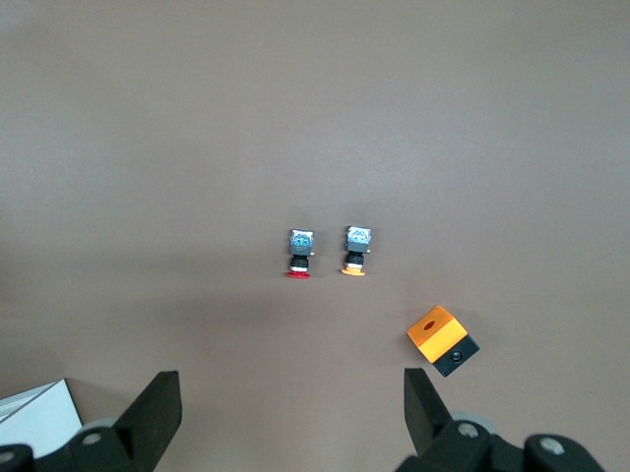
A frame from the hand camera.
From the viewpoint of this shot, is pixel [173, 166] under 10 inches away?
no
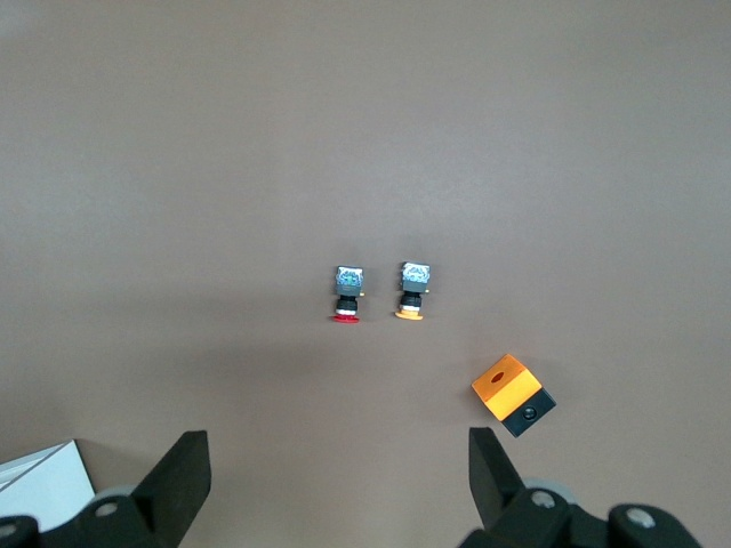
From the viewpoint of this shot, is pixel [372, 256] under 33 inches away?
yes
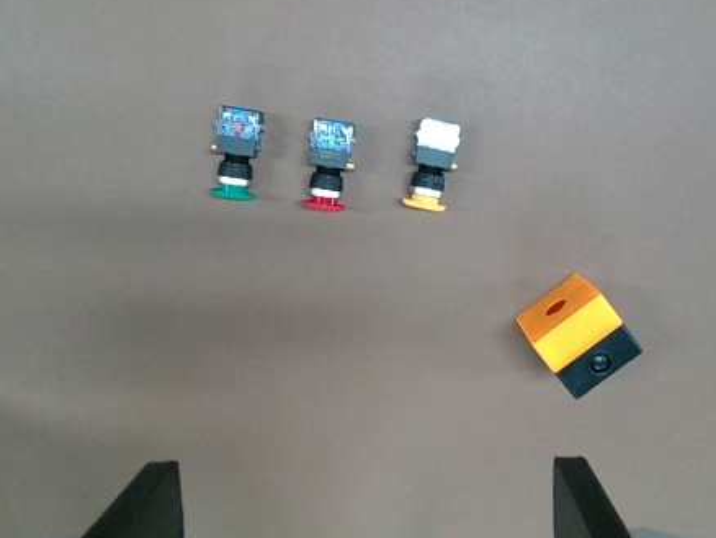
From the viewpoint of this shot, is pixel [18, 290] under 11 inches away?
no
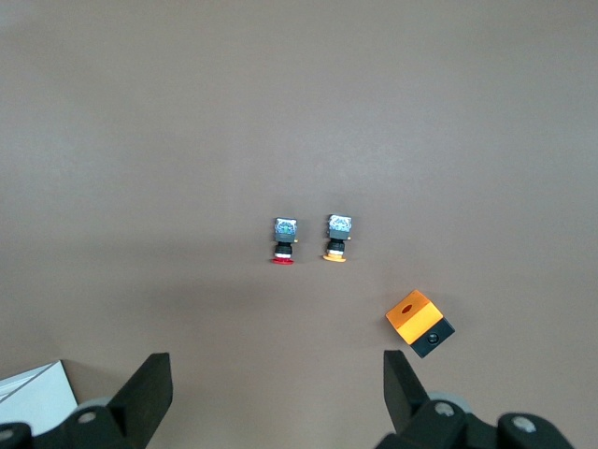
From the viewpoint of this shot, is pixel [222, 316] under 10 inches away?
no
